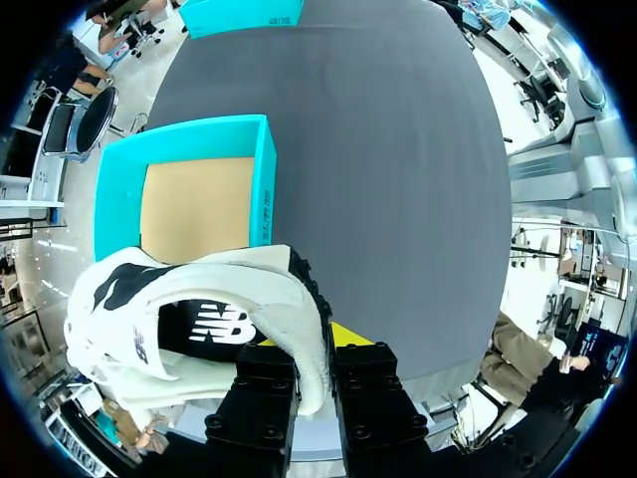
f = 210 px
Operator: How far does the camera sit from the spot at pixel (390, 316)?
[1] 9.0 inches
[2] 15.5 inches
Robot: 2
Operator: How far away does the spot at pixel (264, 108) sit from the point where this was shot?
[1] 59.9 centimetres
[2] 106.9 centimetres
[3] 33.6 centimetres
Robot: 3
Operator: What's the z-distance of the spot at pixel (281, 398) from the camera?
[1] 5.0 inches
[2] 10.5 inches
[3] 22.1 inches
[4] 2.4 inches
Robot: 4
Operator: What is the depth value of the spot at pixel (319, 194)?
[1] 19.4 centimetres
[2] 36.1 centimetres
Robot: 2
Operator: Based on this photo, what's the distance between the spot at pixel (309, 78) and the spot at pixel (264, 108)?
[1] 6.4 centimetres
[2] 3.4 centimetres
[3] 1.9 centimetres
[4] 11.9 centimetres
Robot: 4
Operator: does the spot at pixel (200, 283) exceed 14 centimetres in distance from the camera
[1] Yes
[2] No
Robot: 2
